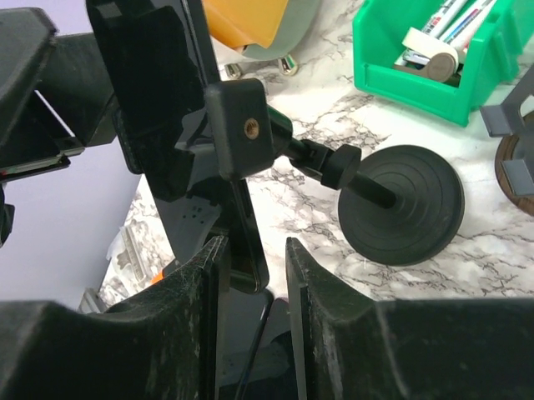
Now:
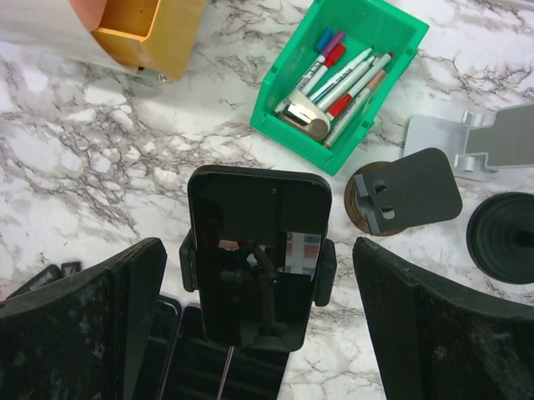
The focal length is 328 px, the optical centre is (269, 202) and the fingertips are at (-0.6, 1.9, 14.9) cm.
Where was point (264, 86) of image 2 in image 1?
[356, 26]
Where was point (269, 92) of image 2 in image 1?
[365, 34]
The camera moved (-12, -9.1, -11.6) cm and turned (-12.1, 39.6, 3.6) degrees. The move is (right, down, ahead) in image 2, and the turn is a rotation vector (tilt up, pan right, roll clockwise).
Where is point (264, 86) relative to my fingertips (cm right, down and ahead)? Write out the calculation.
Same point in image 1: (356, 26)
Lens distortion: small
Corrected for the turn = (356, 26) rotated by (12.1, -39.6, -3.6) degrees = (94, -97)
Shift in y = -97 - 86 = -183 px
Pixels from centre = -97 - 202 = -299 px
Depth = (focal length * move down - pixels from centre * move ahead) / shift = (328 * (-9.1) - (-299) * (-11.6)) / (-183) = (-2984.8 - 3468.4) / (-183) = -6453.2 / (-183) = 35.3 cm
Right of the camera = (x - centre x) * depth / focal length = (264 - 269) * 35.3 / 328 = -0.5 cm
Down from the camera = (y - centre y) * depth / focal length = (86 - 202) * 35.3 / 328 = -12.5 cm
Offset = (right, down, depth) - fingertips = (-0.5, -12.5, 35.3) - (-0.6, 1.9, 14.9) = (0.1, -14.4, 20.4) cm
Between the fingers? no
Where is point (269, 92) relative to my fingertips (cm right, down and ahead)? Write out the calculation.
Same point in image 1: (365, 34)
Lens distortion: small
Corrected for the turn = (365, 34) rotated by (12.1, -39.6, -3.6) degrees = (107, -81)
Shift in y = -81 - 92 = -173 px
Pixels from centre = -81 - 202 = -283 px
Depth = (focal length * move down - pixels from centre * move ahead) / shift = (328 * (-9.1) - (-283) * (-11.6)) / (-173) = (-2984.8 - 3282.8) / (-173) = -6267.6 / (-173) = 36.2 cm
Right of the camera = (x - centre x) * depth / focal length = (269 - 269) * 36.2 / 328 = 0.0 cm
Down from the camera = (y - centre y) * depth / focal length = (92 - 202) * 36.2 / 328 = -12.1 cm
Offset = (right, down, depth) - fingertips = (0.0, -12.1, 36.2) - (-0.6, 1.9, 14.9) = (0.6, -14.0, 21.3) cm
Between the fingers? no
